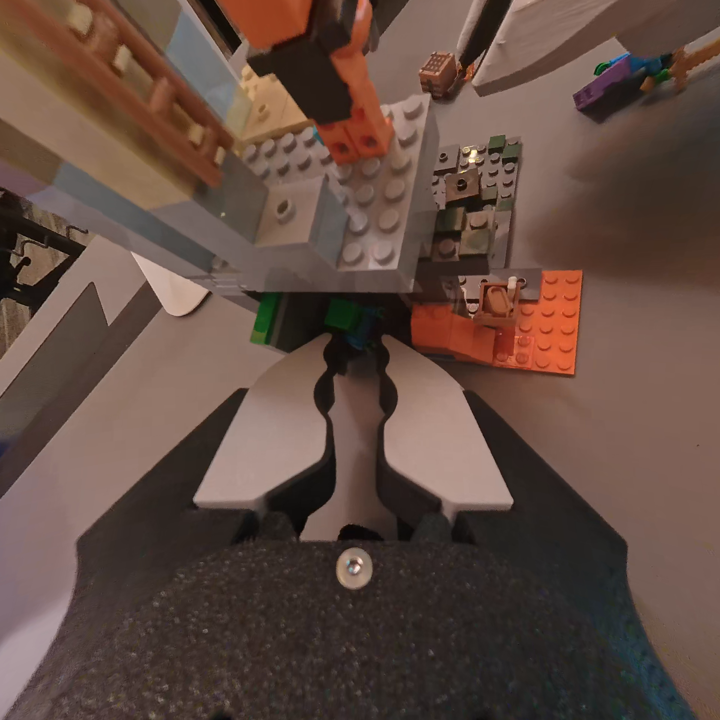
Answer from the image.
The spot at (60, 431) vs the spot at (714, 228), which is nearer the lens? -> the spot at (714, 228)
The spot at (253, 284) vs the grey ledge located at (374, 218), which is nearer the lens? -> the grey ledge located at (374, 218)
The spot at (218, 11) vs the spot at (486, 81), which is nearer the lens? -> the spot at (486, 81)
